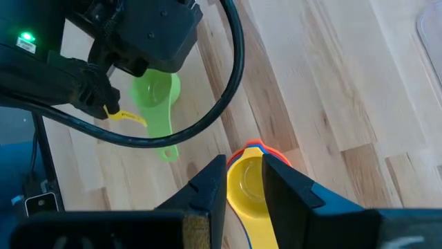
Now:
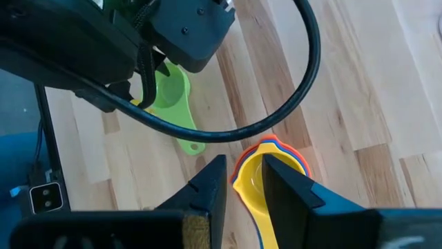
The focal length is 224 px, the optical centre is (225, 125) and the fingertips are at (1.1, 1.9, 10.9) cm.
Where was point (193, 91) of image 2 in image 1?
[182, 97]
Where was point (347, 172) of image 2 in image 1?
[335, 173]
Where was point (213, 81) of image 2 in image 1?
[201, 88]
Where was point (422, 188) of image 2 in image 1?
[408, 186]
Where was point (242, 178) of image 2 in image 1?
[230, 182]
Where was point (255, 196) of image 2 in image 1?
[245, 200]
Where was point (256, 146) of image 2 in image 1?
[242, 151]
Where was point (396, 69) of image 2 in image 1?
[377, 70]
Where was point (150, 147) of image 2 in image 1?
[142, 155]
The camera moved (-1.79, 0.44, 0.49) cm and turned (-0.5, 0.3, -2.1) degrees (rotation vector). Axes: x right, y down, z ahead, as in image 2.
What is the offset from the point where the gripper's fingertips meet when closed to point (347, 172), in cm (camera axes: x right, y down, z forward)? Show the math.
Same point in image 1: (335, 173)
Lens distortion: small, but the parallax is too slight for a reliable depth
Depth ≈ 27.5 cm
Right of the camera ≈ 15.2 cm
Down from the camera ≈ 5.8 cm
Offset = (right, down, depth) − fingertips = (15.2, 5.8, 27.5) − (1.1, 1.9, 10.9) = (14.1, 3.9, 16.6) cm
Between the fingers? no
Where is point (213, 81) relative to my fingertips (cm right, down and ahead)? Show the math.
Same point in image 1: (201, 88)
Lens distortion: small
Without the rotation = (201, 88) rotated by (0.5, -0.3, 2.1) degrees = (201, 85)
Parallax in x = 201 − 213 = -12 px
Pixels from centre = 201 − 225 = -24 px
Depth = (focal length × move right − pixels from centre × move ahead) / parallax = (224 × (-1.79) − (-24) × 0.49) / (-12) = (-400.96 − (-11.76)) / (-12) = -389.2 / (-12) = 32.4 cm
Right of the camera = (x − centre x) × depth / focal length = (213 − 225) × 32.4 / 224 = -1.7 cm
Down from the camera = (y − centre y) × depth / focal length = (81 − 125) × 32.4 / 224 = -6.4 cm
Offset = (right, down, depth) − fingertips = (-1.7, -6.4, 32.4) − (1.1, 1.9, 10.9) = (-2.8, -8.3, 21.5) cm
Between the fingers? no
